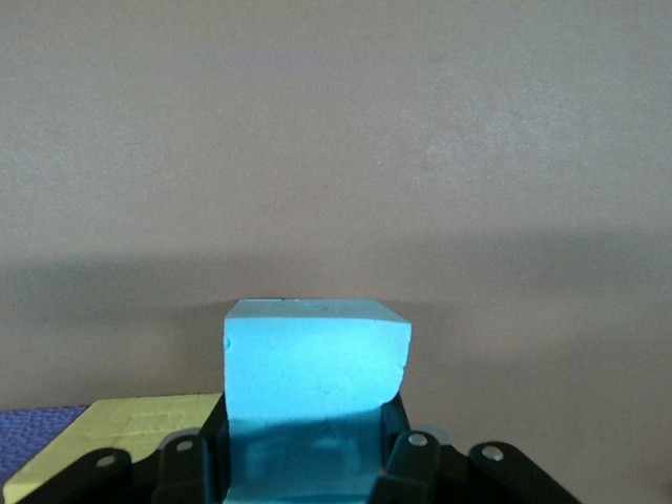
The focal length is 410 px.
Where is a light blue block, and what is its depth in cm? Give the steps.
Position in the image: (313, 366)
Opposite edges: (226, 401), (386, 401)
Apparent span = 386 − 226 = 160 px
True span ≈ 5.1 cm
Depth = focal length × true span ÷ apparent span = 410 × 5.1 ÷ 160 = 13.1 cm
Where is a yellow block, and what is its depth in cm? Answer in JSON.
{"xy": [133, 424], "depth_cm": 17.0}
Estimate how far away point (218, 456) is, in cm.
12.1
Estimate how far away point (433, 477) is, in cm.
9.7
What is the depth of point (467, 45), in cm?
18.0
